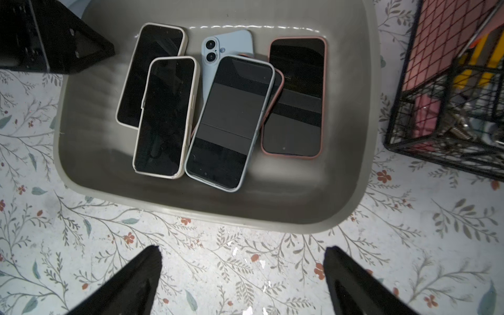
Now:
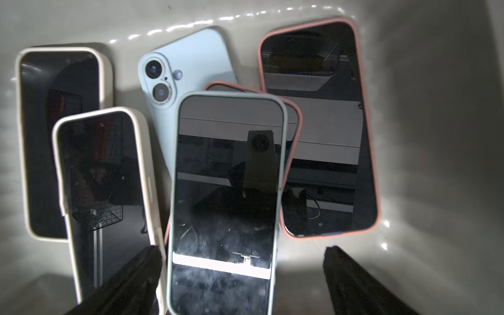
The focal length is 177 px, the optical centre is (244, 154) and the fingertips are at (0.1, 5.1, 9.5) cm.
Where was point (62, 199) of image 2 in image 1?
[144, 98]
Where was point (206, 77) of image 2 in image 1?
[237, 52]
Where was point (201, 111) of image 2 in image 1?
[230, 66]
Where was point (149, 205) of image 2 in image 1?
[190, 109]
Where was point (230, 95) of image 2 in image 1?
[247, 59]
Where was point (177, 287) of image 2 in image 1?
[192, 157]
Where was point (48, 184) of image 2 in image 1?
[136, 94]
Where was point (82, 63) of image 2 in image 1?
[174, 34]
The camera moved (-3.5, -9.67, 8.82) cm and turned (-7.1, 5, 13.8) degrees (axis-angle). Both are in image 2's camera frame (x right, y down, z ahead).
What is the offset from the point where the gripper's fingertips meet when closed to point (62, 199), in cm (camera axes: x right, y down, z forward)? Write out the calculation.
Match in image 1: (144, 98)
Lens distortion: small, but non-square pixels can throw off triangulation
Depth ≈ 13.7 cm
Right of the camera ≈ -14.1 cm
Down from the camera ≈ 3.3 cm
Offset = (right, down, depth) − fingertips = (-14.1, 3.3, 13.7) − (0.1, 5.1, 9.5) = (-14.2, -1.8, 4.2) cm
Would closing now pinch that exact spot? no
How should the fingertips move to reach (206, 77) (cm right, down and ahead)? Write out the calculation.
Match in image 1: (237, 52)
Lens distortion: small, but non-square pixels can throw off triangulation
Depth ≈ 13.8 cm
Right of the camera ≈ -3.0 cm
Down from the camera ≈ -5.6 cm
Offset = (right, down, depth) − fingertips = (-3.0, -5.6, 13.8) − (0.1, 5.1, 9.5) = (-3.1, -10.7, 4.3) cm
Would closing now pinch that exact spot? no
